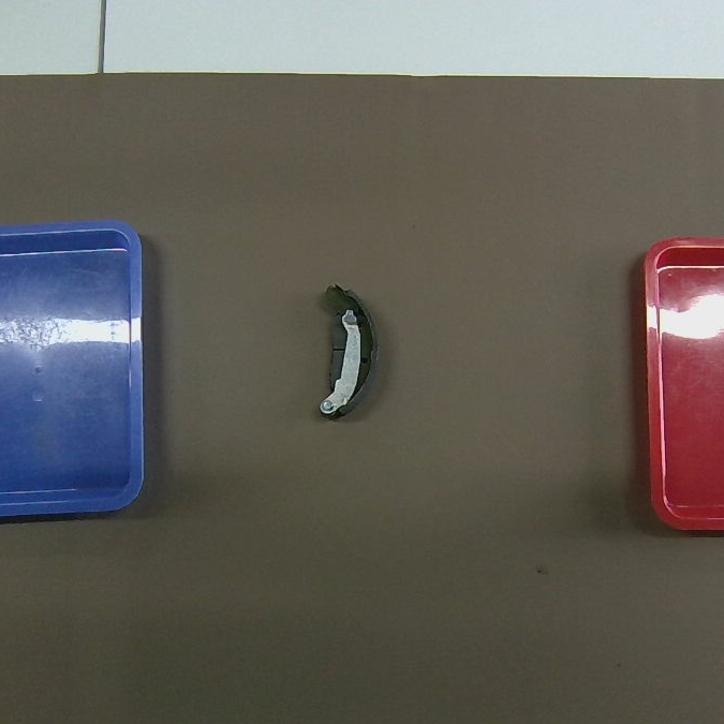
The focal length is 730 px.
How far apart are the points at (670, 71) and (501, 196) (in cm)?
26.5
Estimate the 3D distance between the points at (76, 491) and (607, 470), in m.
0.607
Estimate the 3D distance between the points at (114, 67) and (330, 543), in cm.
63.8
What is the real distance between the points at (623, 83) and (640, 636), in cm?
65.5
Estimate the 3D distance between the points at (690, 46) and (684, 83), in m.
0.049
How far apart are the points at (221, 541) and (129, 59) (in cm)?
60.1
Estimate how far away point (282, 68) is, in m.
0.907
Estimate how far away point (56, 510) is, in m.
0.814
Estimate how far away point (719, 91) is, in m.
0.898
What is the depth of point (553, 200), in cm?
88.5
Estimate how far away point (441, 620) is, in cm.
82.8
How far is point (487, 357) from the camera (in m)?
0.864
